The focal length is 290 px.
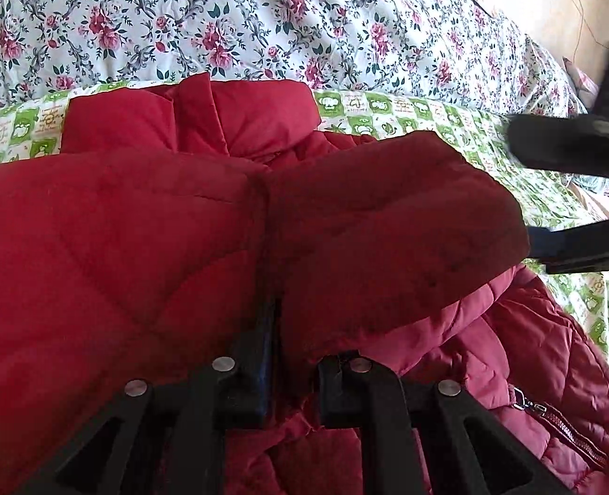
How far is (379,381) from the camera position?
0.07 m

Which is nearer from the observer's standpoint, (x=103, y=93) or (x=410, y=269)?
(x=410, y=269)

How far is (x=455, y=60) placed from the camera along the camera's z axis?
39.9 centimetres

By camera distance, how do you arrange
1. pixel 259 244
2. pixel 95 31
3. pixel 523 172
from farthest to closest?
pixel 523 172 → pixel 95 31 → pixel 259 244

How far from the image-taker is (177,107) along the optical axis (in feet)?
0.75

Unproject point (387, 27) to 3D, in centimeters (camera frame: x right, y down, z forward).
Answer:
(12.3, -31.3, 31.9)

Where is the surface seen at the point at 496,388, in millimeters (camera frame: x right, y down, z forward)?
(111, 82, 126)

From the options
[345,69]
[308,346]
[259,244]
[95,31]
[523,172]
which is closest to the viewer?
[308,346]

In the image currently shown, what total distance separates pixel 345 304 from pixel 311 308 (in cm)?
1.3

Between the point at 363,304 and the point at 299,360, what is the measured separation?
0.03 meters

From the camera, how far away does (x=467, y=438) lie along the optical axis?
4.9cm

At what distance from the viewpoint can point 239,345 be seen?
0.09 meters

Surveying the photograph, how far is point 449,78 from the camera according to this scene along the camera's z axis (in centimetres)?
40.6

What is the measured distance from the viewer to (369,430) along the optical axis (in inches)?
2.23

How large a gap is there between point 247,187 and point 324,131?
20.4cm

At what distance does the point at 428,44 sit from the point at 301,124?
29.8 centimetres

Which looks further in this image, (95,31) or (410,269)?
(95,31)

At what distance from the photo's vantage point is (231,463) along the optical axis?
93 millimetres

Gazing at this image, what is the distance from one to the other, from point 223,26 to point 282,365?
352 mm

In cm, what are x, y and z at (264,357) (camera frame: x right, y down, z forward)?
(-1.2, 3.3, 8.2)

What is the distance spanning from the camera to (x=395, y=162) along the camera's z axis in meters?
0.13

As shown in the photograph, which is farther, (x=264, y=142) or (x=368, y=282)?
(x=264, y=142)

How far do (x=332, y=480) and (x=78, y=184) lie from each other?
0.18 metres
